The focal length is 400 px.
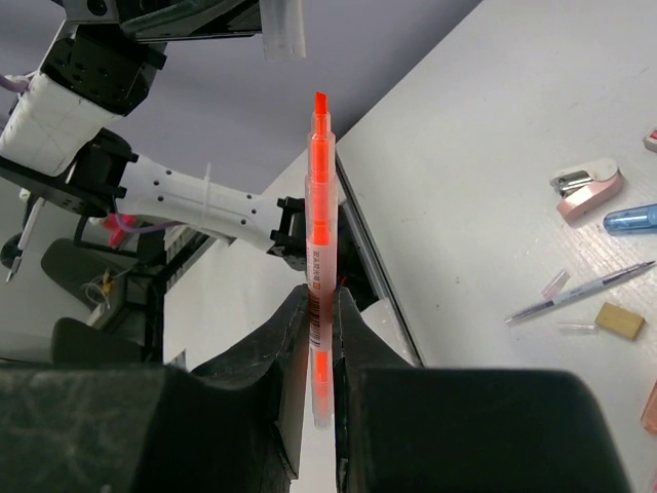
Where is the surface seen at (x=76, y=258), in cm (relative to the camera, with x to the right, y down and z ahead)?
(-157.4, 8.9, 240.7)

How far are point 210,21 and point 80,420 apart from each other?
4.84 inches

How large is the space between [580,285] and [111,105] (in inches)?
17.57

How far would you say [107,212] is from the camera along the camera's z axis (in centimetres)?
45.4

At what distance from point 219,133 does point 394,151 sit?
0.332m

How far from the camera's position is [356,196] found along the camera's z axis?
0.685 meters

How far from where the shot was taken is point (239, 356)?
0.083 m

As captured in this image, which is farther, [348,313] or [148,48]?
[148,48]

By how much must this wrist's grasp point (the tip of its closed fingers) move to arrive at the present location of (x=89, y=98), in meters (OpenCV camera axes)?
(-0.170, -0.123, 0.134)

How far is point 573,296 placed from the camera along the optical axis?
401 mm

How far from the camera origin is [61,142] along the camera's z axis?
14.04 inches

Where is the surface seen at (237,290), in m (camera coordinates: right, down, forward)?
(-0.203, 0.094, 0.818)

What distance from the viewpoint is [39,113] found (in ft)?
1.054

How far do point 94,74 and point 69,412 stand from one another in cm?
29.0

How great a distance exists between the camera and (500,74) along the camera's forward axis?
56.7 centimetres

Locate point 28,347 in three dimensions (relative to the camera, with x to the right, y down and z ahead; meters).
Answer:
(-1.760, 0.592, 2.266)

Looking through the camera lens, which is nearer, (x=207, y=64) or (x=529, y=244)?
(x=529, y=244)

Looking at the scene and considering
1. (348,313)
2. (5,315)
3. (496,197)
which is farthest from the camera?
(5,315)

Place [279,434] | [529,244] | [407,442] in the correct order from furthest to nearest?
[529,244], [279,434], [407,442]

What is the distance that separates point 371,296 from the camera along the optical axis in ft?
1.902

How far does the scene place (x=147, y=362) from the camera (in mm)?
2242

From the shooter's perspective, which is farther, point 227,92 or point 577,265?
point 227,92

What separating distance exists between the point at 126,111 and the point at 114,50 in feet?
0.199

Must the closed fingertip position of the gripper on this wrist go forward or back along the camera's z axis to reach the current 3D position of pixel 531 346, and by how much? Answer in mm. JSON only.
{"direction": "forward", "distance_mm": 264}

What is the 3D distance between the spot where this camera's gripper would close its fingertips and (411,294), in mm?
406

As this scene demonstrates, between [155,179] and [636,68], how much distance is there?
559 mm

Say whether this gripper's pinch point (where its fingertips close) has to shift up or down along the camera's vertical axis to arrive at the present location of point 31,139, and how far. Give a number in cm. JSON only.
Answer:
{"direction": "up", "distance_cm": 11.2}
